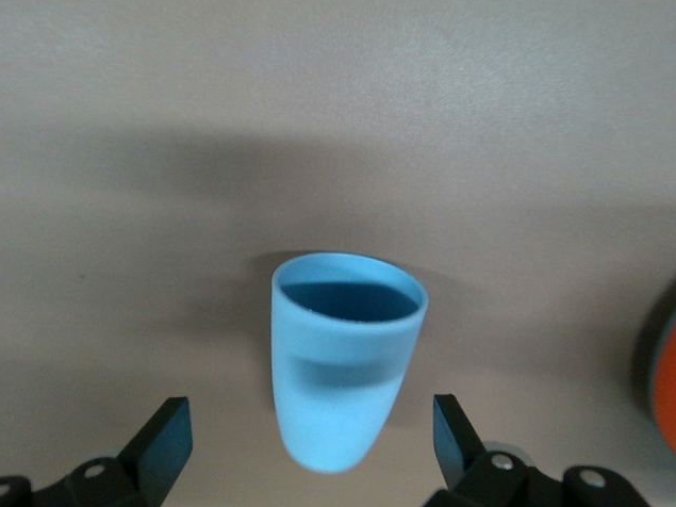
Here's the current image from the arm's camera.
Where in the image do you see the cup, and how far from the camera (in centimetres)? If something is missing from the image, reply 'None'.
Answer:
(343,370), 19.6 centimeters
